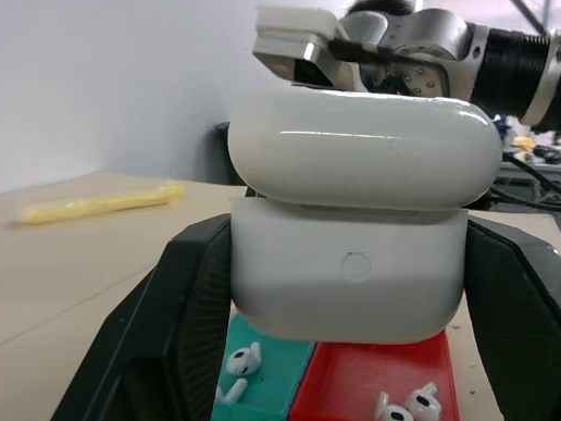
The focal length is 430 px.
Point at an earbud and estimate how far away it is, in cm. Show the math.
Position in the image: (390, 416)
Opposite edges: (376, 407), (411, 415)
Size in pixels = sqrt((411 - 376)^2 + (415 - 407)^2) = 36 px
Real size: about 1.8 cm
Depth = focal length * real size / size in pixels = 430 * 1.8 / 36 = 21.5 cm
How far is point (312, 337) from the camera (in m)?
0.09
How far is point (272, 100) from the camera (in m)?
0.09
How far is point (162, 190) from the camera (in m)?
0.66
